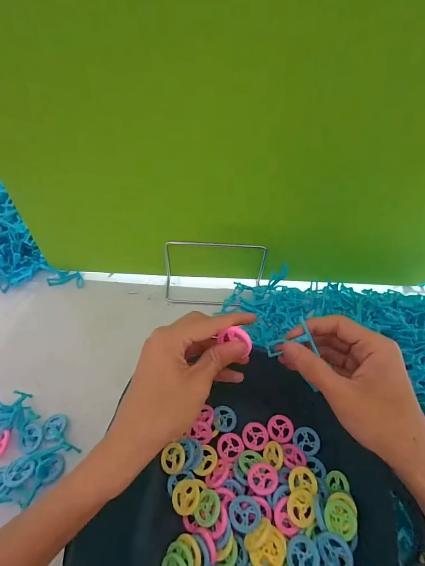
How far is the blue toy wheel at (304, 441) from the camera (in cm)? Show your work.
Edges: (296, 429), (319, 451)
Actual size ≈ 3.5 cm
Apparent size = √((319 - 296)² + (451 - 429)²) = 32 px
Focal length ≈ 310 px
Depth = focal length · actual size / apparent size = 310 · 3.5 / 32 = 33.9 cm
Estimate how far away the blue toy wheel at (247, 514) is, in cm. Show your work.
Edges: (244, 495), (244, 534)
Actual size ≈ 3.7 cm
Apparent size = 534 - 495 = 39 px
Depth = focal length · actual size / apparent size = 310 · 3.7 / 39 = 29.4 cm
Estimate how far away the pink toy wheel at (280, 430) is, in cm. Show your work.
Edges: (280, 414), (280, 443)
Actual size ≈ 3.3 cm
Apparent size = 443 - 414 = 29 px
Depth = focal length · actual size / apparent size = 310 · 3.3 / 29 = 35.3 cm
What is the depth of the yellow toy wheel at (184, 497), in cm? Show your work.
Edges: (186, 479), (186, 516)
Actual size ≈ 3.7 cm
Apparent size = 516 - 479 = 37 px
Depth = focal length · actual size / apparent size = 310 · 3.7 / 37 = 31.0 cm
